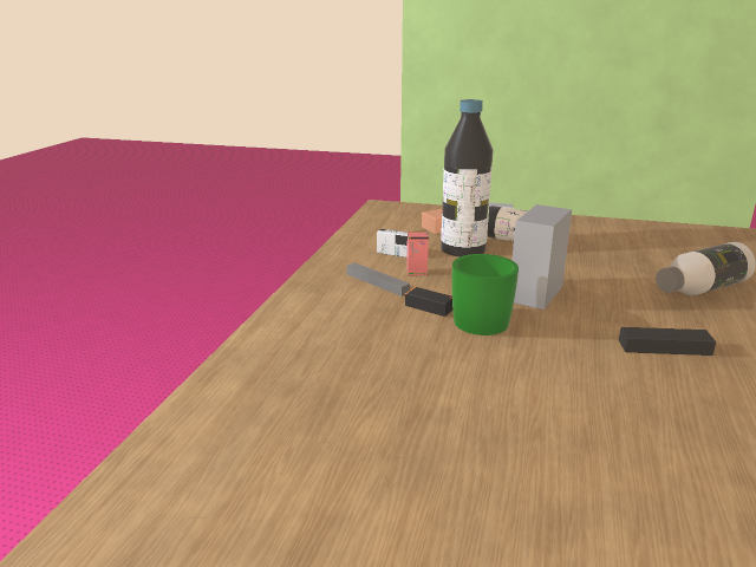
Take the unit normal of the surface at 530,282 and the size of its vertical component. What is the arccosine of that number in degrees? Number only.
90

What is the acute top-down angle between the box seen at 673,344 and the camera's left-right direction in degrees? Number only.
5

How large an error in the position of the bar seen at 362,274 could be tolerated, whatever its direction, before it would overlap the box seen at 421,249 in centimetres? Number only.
4

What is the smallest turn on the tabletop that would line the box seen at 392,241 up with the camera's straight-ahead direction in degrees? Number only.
67

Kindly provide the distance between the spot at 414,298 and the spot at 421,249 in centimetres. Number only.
10

